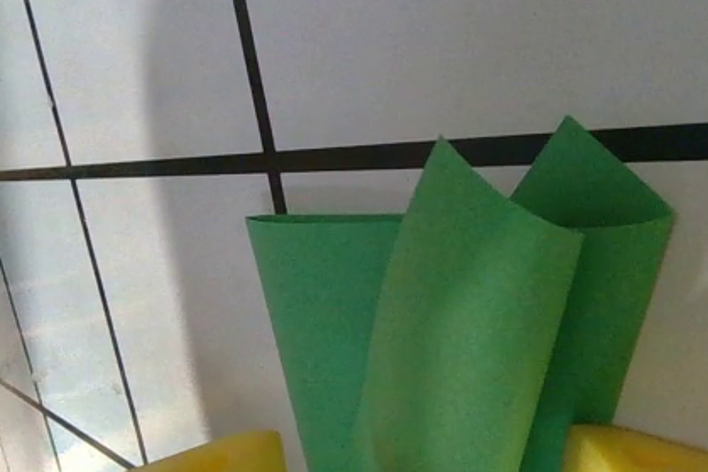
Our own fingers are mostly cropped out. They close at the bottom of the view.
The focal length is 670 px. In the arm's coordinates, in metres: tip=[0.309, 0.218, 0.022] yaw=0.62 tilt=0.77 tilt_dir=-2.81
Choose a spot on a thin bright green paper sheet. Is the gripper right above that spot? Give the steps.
Thin bright green paper sheet: at (448, 335)
Where the gripper would land: (423, 461)
Gap right in the picture ≈ 0.008 m
Gap up in the picture ≈ 0.024 m
Picture right, in the arm's axes = (cos(yaw), sin(yaw)) = (cos(0.62), sin(0.62)) = (0.814, 0.581)
Picture up, in the arm's axes = (-sin(yaw), cos(yaw)) = (-0.581, 0.814)
Move = gap right × picture right + gap up × picture up = 0.008 × (0.814, 0.581) + 0.024 × (-0.581, 0.814) = (-0.007, 0.024) m
Goal = tip + move = (0.309, 0.218) + (-0.007, 0.024) = (0.302, 0.242) m
Distance to move = √((-0.007)² + 0.024²) = 0.025 m
Lined up (within 0.02 m)? 0.025 ≥ 0.02, so no
